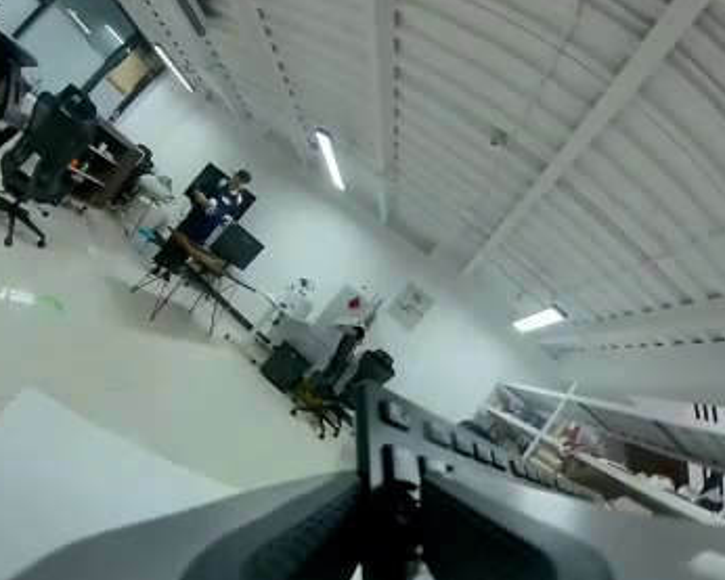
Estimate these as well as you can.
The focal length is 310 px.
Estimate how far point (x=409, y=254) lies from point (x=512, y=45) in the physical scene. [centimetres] 342.8 cm
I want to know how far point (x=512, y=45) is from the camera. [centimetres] 149.8 cm
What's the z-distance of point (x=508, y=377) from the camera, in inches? 171.5 in
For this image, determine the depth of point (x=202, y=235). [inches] 125.0 in
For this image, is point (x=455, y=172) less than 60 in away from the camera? No
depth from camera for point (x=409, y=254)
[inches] 189.3 in
